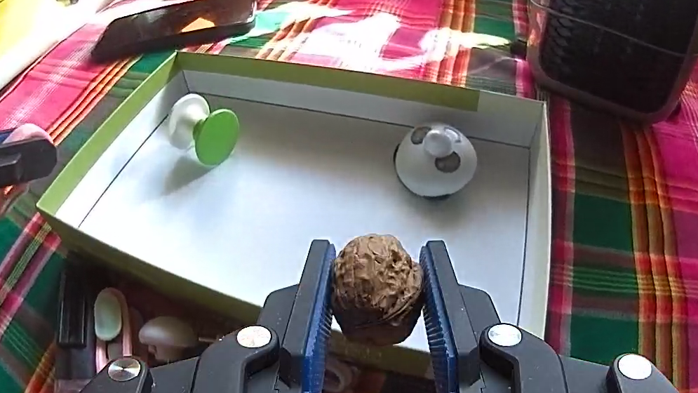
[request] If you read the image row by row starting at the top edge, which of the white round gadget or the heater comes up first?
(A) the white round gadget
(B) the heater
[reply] B
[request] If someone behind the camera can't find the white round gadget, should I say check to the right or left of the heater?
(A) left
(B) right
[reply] A
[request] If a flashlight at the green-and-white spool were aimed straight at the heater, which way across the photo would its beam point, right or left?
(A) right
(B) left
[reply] A
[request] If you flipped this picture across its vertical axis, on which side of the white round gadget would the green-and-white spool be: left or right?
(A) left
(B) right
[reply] B
